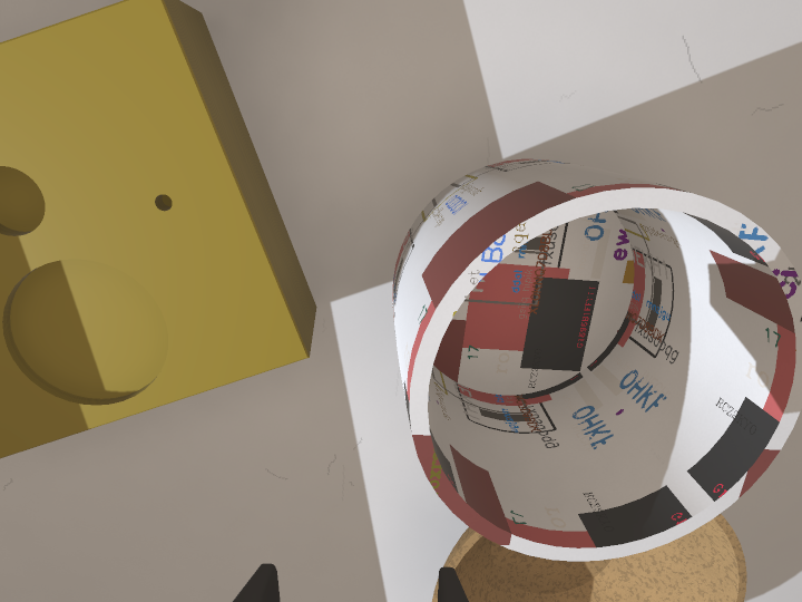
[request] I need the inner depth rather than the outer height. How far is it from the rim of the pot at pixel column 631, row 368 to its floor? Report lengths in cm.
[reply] 8.8
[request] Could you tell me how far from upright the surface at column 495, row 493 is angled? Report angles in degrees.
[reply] 0
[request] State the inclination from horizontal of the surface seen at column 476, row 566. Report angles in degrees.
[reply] 44
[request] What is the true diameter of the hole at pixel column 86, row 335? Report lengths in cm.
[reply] 4.8
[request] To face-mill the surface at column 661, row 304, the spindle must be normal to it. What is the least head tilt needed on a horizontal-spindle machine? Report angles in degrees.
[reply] 2
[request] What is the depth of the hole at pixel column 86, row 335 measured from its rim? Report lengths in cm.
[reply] 0.4
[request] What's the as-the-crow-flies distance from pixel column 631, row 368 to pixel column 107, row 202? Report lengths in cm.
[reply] 19.1
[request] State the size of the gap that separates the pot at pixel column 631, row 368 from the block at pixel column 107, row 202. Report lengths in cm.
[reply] 2.8
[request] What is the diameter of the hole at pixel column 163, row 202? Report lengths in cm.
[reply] 0.5
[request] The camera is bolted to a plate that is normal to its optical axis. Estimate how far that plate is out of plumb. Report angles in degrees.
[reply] 70
